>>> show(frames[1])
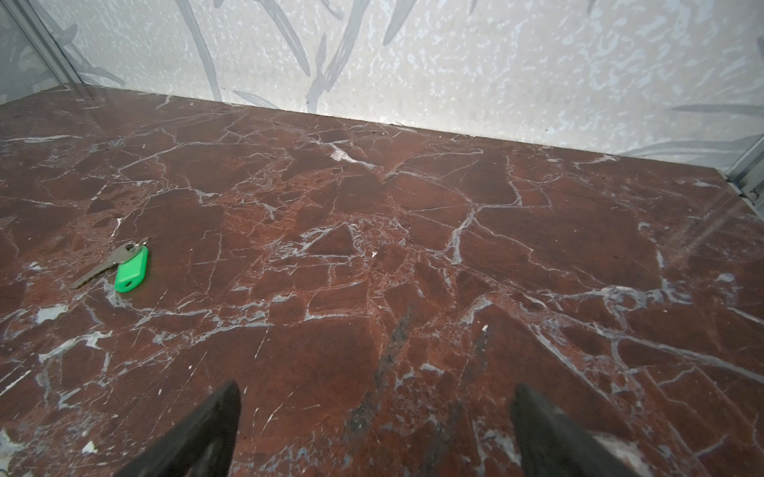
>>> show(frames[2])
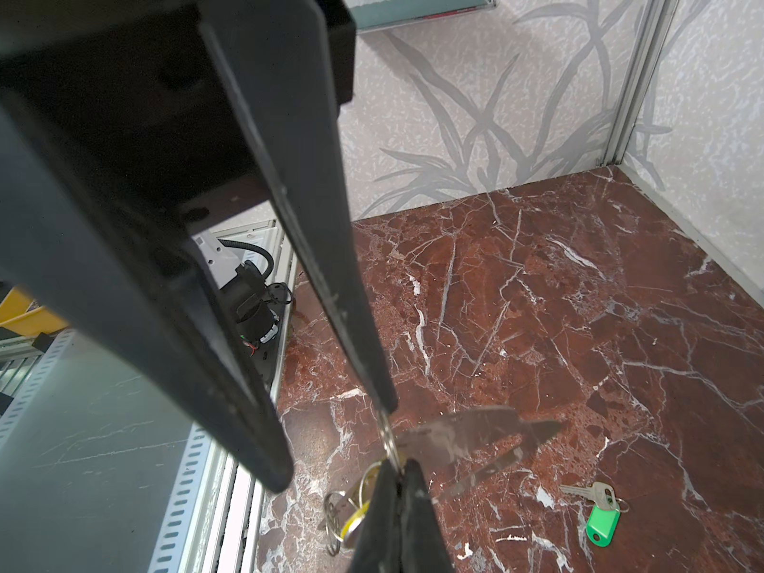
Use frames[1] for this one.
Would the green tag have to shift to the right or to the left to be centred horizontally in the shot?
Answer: right
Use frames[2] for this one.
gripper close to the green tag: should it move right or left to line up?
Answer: right
